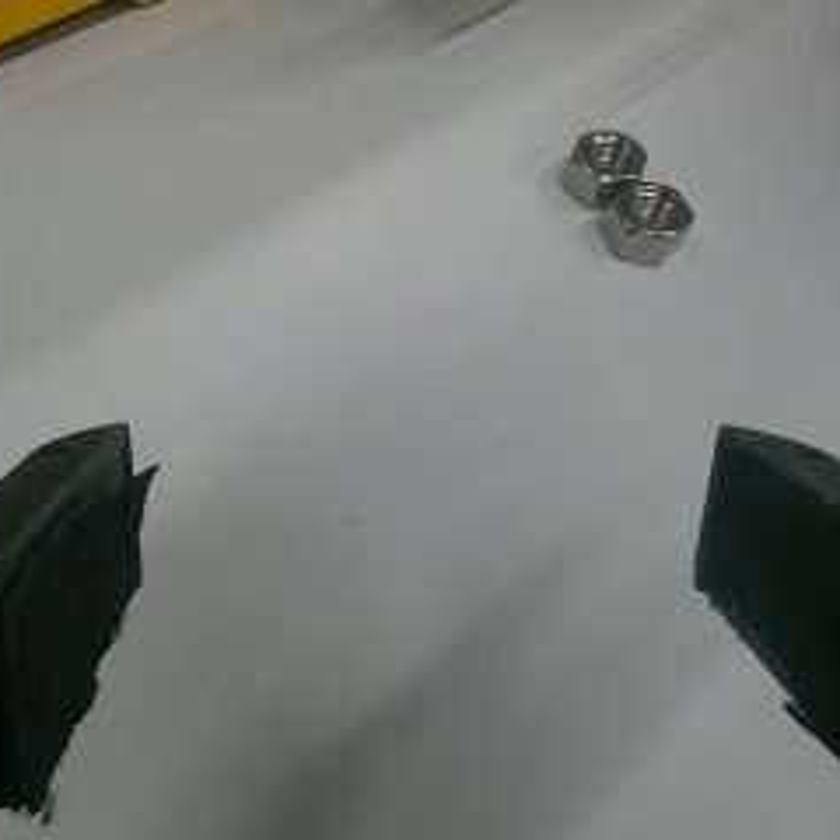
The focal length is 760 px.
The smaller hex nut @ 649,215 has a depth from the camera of 219 mm.
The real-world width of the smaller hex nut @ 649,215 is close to 25 mm.
